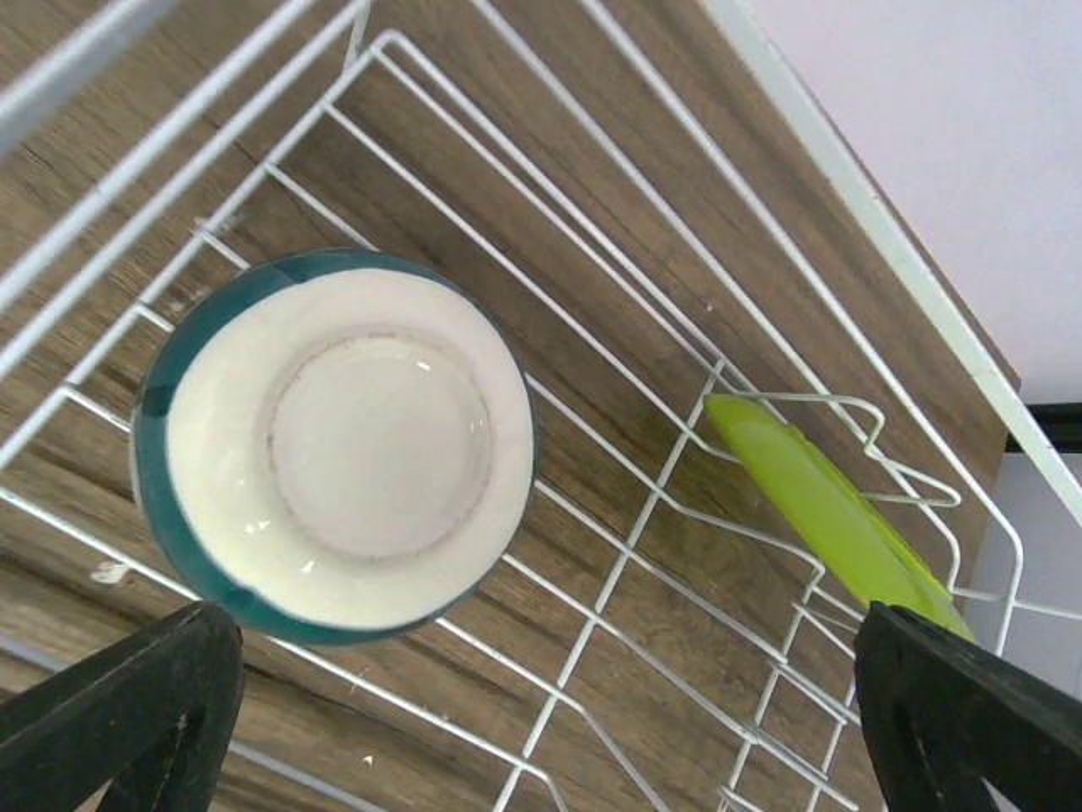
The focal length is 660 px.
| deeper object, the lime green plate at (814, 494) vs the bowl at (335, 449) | The lime green plate. |
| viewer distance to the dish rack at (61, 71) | 0.099 m. |
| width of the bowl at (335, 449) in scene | 0.097 m. |
